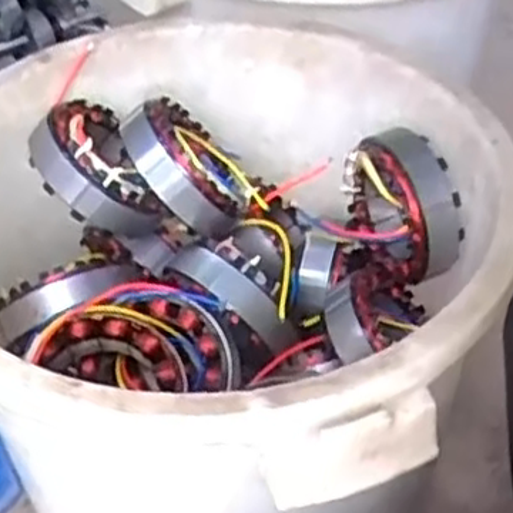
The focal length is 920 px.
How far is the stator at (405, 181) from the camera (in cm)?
70.1
